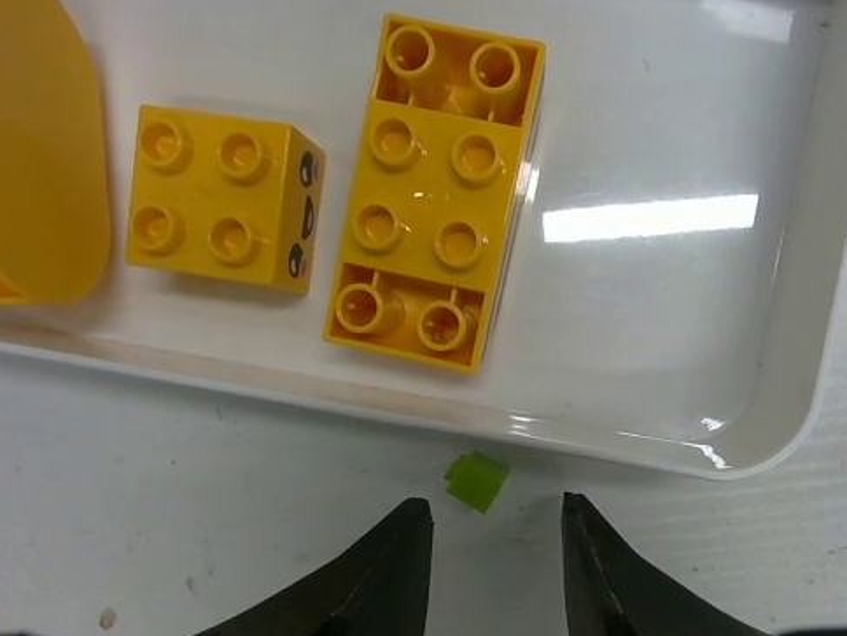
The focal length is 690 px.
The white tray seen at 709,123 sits 9.4 cm from the gripper's fingertips.
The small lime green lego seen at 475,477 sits 1.1 cm from the gripper's fingertips.
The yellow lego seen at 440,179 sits 6.8 cm from the gripper's fingertips.
